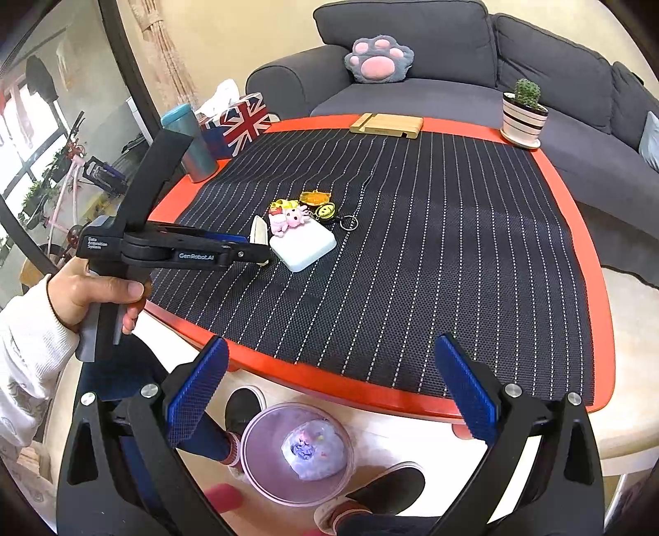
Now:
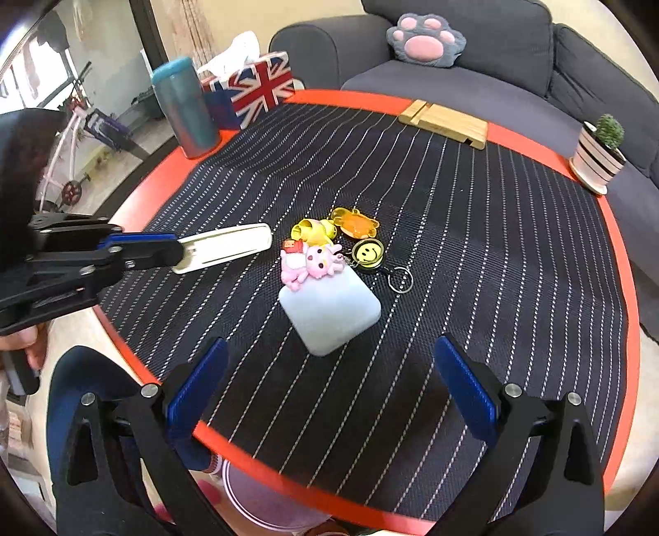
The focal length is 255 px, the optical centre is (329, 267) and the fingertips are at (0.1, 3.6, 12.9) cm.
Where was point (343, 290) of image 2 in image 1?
[310, 231]
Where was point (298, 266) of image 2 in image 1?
[281, 221]
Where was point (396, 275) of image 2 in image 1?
[345, 220]
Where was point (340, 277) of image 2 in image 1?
[308, 225]
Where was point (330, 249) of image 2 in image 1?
[300, 208]
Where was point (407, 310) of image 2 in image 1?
[356, 239]
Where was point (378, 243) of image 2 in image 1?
[331, 204]
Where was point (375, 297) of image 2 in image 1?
[332, 234]
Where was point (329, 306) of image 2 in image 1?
[302, 241]
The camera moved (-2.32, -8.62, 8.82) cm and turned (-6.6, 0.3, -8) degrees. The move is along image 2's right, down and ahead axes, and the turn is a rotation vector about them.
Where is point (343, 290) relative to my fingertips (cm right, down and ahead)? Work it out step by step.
In image 1: (310, 231)
Lens distortion: small
Corrected for the turn = (310, 231) rotated by (6.6, -0.3, 8) degrees = (316, 198)
Parallax in y = 198 − 290 = -92 px
Pixels from centre = 198 − 267 = -69 px
Depth = (focal length × move down − pixels from centre × move ahead) ÷ parallax = (255 × (-8.62) − (-69) × 8.82) ÷ (-92) = (-2198.1 − (-608.58)) ÷ (-92) = -1589.52 ÷ (-92) = 17.3 cm
Right of the camera = (x − centre x) × depth ÷ focal length = (343 − 329) × 17.3 ÷ 255 = 0.9 cm
Down from the camera = (y − centre y) × depth ÷ focal length = (290 − 267) × 17.3 ÷ 255 = 1.6 cm
Offset = (right, down, depth) − fingertips = (0.9, 1.6, 17.3) − (0.1, 3.6, 12.9) = (0.8, -2.0, 4.4) cm
Between the fingers? no
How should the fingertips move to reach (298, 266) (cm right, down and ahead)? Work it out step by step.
In image 1: (281, 221)
Lens distortion: small
Corrected for the turn = (281, 221) rotated by (6.6, -0.3, 8) degrees = (287, 183)
Parallax in y = 183 − 266 = -83 px
Pixels from centre = 183 − 267 = -84 px
Depth = (focal length × move down − pixels from centre × move ahead) ÷ parallax = (255 × (-8.62) − (-84) × 8.82) ÷ (-83) = (-2198.1 − (-740.88)) ÷ (-83) = -1457.22 ÷ (-83) = 17.6 cm
Right of the camera = (x − centre x) × depth ÷ focal length = (298 − 329) × 17.6 ÷ 255 = -2.1 cm
Down from the camera = (y − centre y) × depth ÷ focal length = (266 − 267) × 17.6 ÷ 255 = -0.1 cm
Offset = (right, down, depth) − fingertips = (-2.1, -0.1, 17.6) − (0.1, 3.6, 12.9) = (-2.2, -3.7, 4.7) cm
Between the fingers? no
